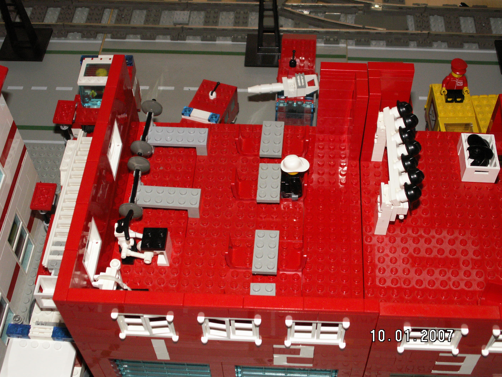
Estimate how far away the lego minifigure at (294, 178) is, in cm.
47.8
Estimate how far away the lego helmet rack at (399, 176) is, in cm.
47.7
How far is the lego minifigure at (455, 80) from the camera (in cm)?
58.6
